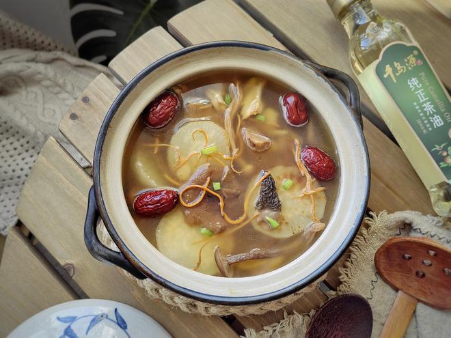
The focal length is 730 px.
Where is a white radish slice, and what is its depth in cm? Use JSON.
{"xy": [289, 204], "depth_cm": 63.8}
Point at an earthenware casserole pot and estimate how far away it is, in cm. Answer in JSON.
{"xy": [195, 66], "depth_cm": 64.3}
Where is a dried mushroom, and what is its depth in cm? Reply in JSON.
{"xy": [240, 258], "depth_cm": 62.2}
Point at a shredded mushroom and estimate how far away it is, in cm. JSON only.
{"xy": [232, 113], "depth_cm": 65.9}
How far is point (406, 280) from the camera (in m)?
0.68
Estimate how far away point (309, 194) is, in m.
0.64
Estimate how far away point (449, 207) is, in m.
0.69
